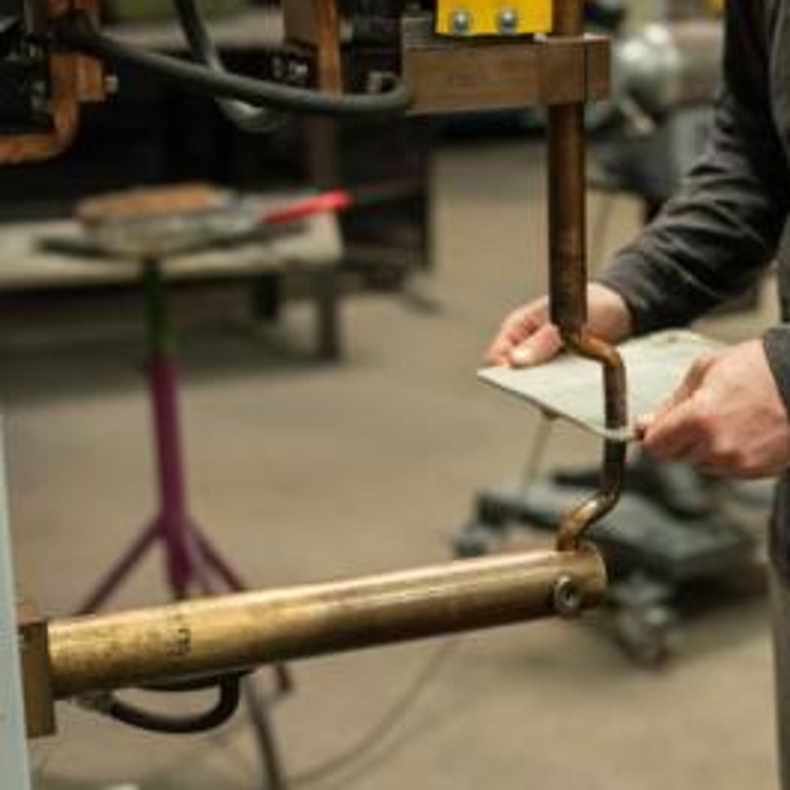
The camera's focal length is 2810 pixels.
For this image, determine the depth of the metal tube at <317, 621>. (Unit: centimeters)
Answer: 212 cm.
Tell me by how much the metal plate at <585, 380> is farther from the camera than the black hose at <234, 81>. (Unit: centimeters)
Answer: 42 cm.
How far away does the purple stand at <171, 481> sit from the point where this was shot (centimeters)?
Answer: 442 cm.
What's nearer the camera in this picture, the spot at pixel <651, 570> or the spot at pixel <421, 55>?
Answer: The spot at pixel <421, 55>.
